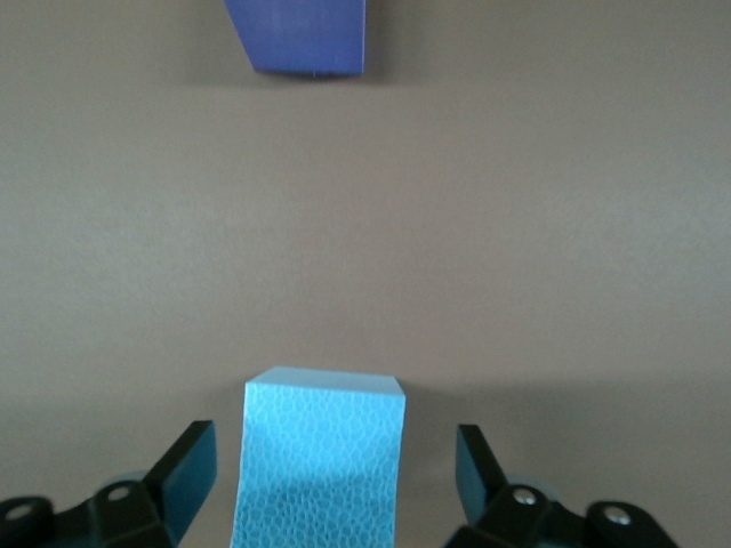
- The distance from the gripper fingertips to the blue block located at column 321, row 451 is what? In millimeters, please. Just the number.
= 10
